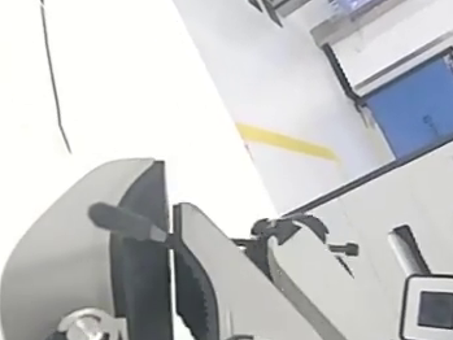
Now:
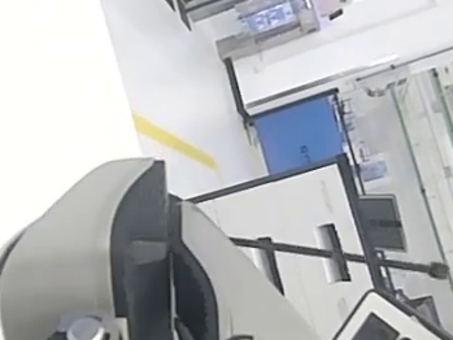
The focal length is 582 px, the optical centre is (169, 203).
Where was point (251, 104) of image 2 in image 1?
[359, 85]
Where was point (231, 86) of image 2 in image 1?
[335, 71]
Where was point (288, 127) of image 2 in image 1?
[405, 100]
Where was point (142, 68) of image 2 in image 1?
[243, 75]
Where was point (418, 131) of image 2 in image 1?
out of view
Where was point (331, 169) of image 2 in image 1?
out of view
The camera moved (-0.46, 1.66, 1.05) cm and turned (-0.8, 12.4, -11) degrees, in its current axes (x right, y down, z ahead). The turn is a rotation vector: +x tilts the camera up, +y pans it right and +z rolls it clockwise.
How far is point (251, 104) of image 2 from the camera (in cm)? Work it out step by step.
In image 1: (359, 85)
Lens distortion: small
Without the rotation = (359, 85) rotated by (0.8, -12.4, 11) degrees = (246, 107)
Shift in x = 246 - 251 = -5 px, too small to triangulate
Estimated depth ≈ 432.5 cm
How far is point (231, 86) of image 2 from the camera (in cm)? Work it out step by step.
In image 1: (335, 71)
Lens distortion: small
Without the rotation = (335, 71) rotated by (0.8, -12.4, 11) degrees = (228, 89)
Shift in x = 228 - 231 = -3 px, too small to triangulate
Estimated depth ≈ 451.0 cm
